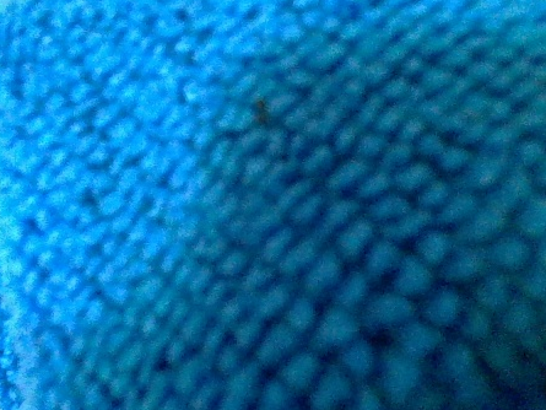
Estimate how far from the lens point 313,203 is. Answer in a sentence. In this image, the depth of point 313,203 is roughly 0.099 m.
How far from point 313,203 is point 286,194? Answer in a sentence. The estimated distance from point 313,203 to point 286,194 is 0.006 m.
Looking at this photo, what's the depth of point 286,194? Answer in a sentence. The picture puts point 286,194 at a depth of 0.101 m.
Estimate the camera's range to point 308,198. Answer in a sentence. The z-distance from the camera to point 308,198 is 0.099 m.
